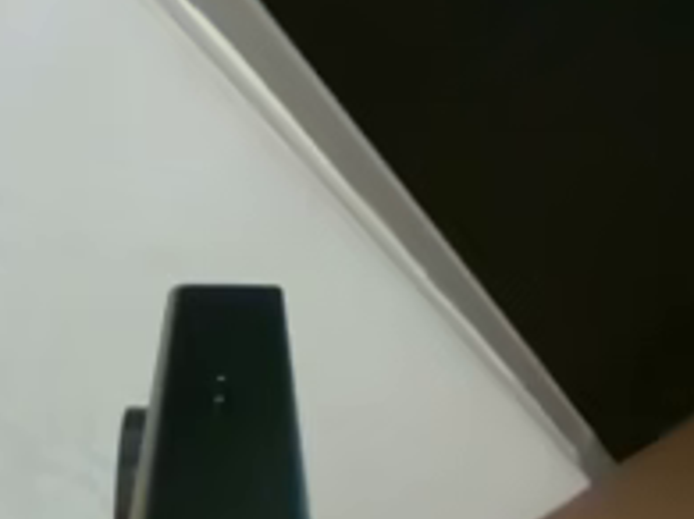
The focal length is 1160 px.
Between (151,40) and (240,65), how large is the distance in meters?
0.05

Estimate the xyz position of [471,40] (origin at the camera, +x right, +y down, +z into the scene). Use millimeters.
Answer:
(61, -110, 610)

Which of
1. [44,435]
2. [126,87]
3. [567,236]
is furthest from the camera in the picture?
[567,236]

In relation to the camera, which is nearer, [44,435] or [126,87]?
[126,87]

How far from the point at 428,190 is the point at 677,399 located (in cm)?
55.2

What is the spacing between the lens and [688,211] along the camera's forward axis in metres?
0.87

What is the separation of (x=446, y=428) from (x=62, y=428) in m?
0.34

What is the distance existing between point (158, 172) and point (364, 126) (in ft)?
0.51

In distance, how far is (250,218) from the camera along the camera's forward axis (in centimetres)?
54.3

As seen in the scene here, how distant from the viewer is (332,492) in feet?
2.71

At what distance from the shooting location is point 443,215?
0.71 meters

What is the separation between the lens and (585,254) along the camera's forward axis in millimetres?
837

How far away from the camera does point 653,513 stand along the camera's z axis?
3.503ft

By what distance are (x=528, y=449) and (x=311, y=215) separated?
1.551ft

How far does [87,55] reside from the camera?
420 millimetres

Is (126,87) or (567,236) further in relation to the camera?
(567,236)

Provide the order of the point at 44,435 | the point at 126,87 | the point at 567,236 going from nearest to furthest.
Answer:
the point at 126,87 → the point at 44,435 → the point at 567,236

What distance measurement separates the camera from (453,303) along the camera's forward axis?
73.3 cm

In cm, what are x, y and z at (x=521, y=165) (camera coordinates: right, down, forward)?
(10.1, -5.5, 71.7)

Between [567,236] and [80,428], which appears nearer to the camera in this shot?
[80,428]

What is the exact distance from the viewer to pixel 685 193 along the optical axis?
2.765 feet

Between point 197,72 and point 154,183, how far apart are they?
5.6cm

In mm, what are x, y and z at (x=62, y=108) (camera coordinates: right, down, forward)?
(-108, -57, 432)
